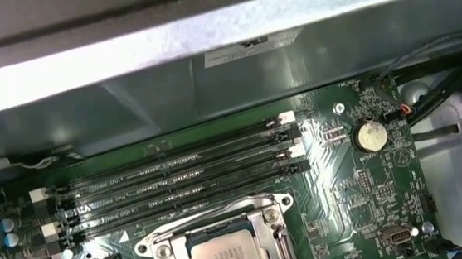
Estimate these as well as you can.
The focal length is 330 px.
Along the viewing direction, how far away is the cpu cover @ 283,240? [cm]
20.4 cm.
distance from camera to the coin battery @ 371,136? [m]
0.211 m.
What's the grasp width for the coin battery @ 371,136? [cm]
2.3 cm.
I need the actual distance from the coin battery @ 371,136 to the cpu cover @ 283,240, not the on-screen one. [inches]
3.4 in.
